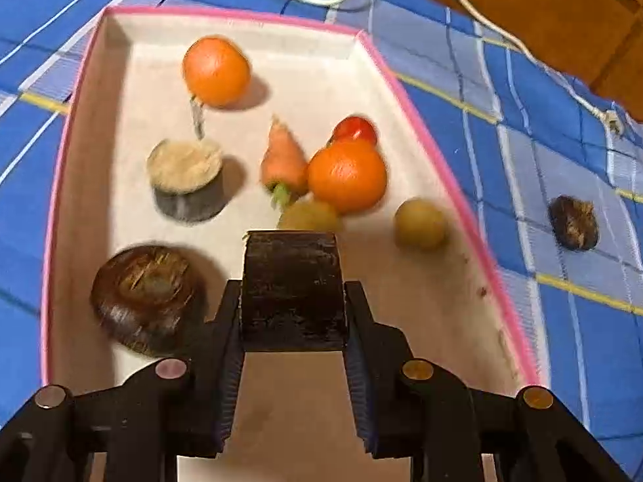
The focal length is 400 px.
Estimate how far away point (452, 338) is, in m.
0.18
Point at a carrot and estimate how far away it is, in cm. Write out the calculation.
Position in the image: (281, 174)
Edges: (261, 162), (306, 162)
Size in pixels = 306 − 261 = 45 px
Real size ≈ 2.2 cm
Depth = focal length × real size ÷ size in pixels = 400 × 2.2 ÷ 45 = 19.6 cm
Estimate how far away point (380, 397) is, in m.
0.07
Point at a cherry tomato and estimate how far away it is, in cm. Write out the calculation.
Position in the image: (354, 126)
Edges: (335, 127), (376, 130)
Size in pixels = √((376 − 335)² + (130 − 127)²) = 41 px
Real size ≈ 2.4 cm
Depth = focal length × real size ÷ size in pixels = 400 × 2.4 ÷ 41 = 23.4 cm
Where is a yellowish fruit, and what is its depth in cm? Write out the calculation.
Position in the image: (420, 224)
Edges: (417, 248), (425, 199)
Size in pixels = √((425 − 417)² + (248 − 199)²) = 50 px
Real size ≈ 2.5 cm
Depth = focal length × real size ÷ size in pixels = 400 × 2.5 ÷ 50 = 20.0 cm
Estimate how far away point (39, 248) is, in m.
0.15
